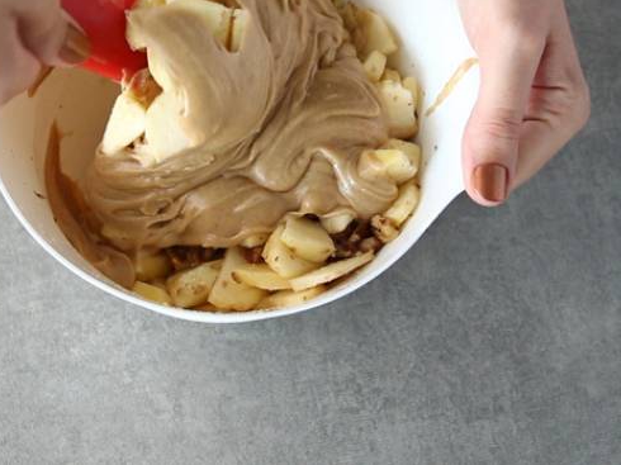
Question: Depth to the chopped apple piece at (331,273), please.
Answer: Somewhere near 56.4cm.

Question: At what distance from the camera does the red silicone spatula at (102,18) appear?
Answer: It's roughly 52.1cm from the lens.

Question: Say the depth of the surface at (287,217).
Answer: It's roughly 58.1cm from the lens.

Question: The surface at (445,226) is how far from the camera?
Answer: The camera is 63.1cm from the surface at (445,226).

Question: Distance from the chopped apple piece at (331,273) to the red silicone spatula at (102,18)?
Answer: Looks like 15.2cm.

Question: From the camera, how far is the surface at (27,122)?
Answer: Around 59.1cm.

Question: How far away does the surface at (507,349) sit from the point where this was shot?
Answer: 60.8cm, roughly.

